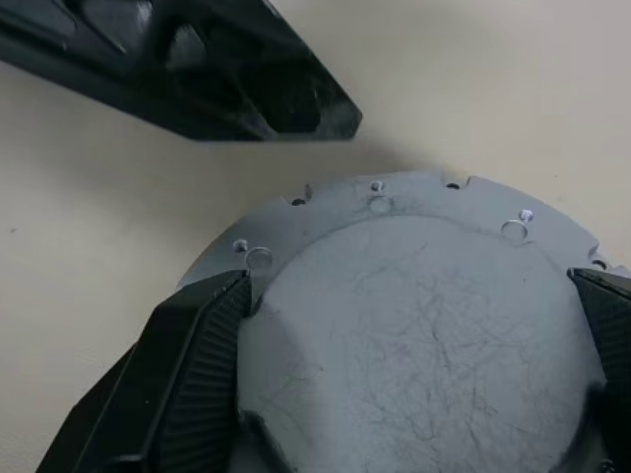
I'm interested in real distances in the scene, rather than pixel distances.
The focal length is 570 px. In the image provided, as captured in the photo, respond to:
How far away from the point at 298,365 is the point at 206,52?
1.99 inches

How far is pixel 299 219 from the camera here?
109 millimetres

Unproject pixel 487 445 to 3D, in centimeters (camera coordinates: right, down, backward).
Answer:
(2.4, 2.9, -7.8)

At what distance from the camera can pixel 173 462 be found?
64 mm

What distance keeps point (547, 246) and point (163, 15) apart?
0.249 feet

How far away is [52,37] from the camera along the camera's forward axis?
85 mm

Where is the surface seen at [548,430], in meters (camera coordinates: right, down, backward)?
(0.033, 0.027, -0.078)

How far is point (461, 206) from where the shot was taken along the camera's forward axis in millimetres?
109

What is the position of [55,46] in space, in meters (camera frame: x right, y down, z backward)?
(-0.039, -0.028, -0.085)

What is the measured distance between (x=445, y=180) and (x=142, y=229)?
3.25 inches

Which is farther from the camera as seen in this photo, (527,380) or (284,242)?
(284,242)

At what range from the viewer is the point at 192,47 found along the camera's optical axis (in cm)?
8.8

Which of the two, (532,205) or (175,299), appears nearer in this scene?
(175,299)

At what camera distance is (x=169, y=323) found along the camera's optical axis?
0.253 feet

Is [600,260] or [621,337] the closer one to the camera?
[621,337]

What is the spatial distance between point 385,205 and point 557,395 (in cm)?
4.6

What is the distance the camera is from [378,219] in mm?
103

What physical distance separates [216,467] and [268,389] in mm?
13

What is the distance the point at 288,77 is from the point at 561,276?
0.188 ft

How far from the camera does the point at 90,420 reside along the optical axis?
0.063 metres

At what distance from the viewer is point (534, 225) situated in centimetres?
10.6
